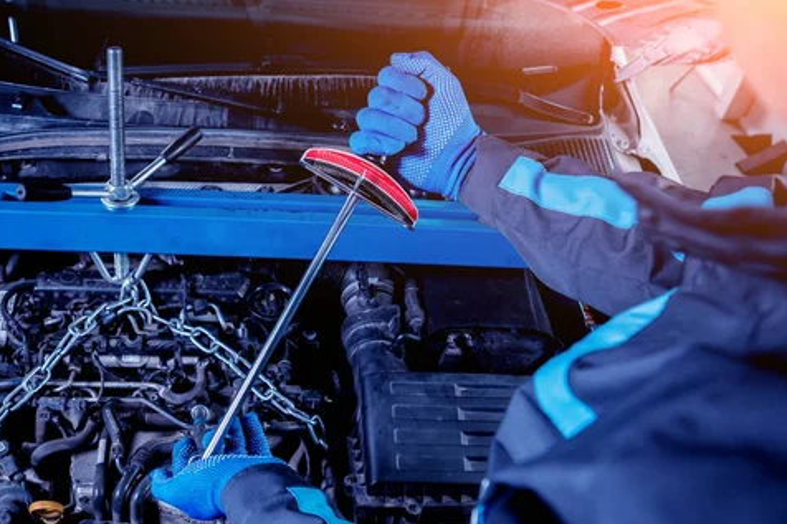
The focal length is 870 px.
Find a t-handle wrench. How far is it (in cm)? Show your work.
Location: (357, 190)
Endpoints: (205, 458), (371, 164)
Span in the image = √((371 − 205)² + (458 − 164)²) = 338 px
Real span ≈ 36.9 cm
Depth = focal length × real span / span in the image = 870 × 36.9 / 338 = 95.0 cm
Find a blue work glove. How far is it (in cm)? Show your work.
Location: (420, 124)
Endpoints: (392, 57), (453, 197)
Span in the image = √((453 − 392)² + (197 − 57)²) = 153 px
Real span ≈ 18.4 cm
Depth = focal length × real span / span in the image = 870 × 18.4 / 153 = 104.6 cm
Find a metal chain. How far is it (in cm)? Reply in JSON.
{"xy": [149, 313], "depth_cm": 106.6}
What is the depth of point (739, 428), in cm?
58.0
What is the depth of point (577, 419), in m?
0.64
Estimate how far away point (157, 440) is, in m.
1.02
